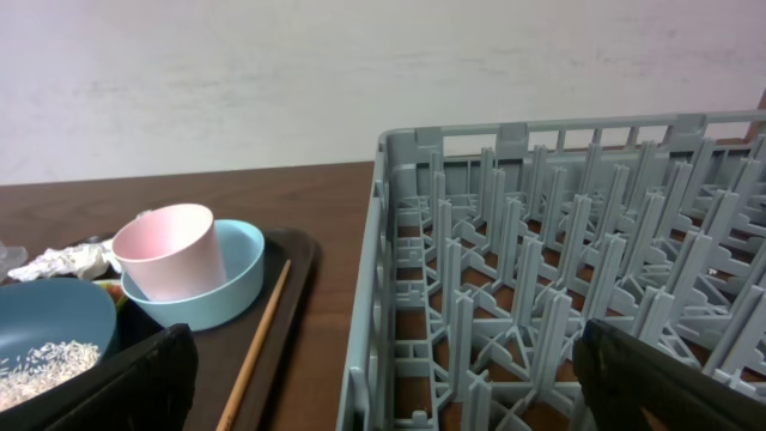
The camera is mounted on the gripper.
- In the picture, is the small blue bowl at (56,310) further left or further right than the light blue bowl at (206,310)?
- left
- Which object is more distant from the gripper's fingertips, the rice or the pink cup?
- the rice
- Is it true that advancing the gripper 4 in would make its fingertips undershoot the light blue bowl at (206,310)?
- yes
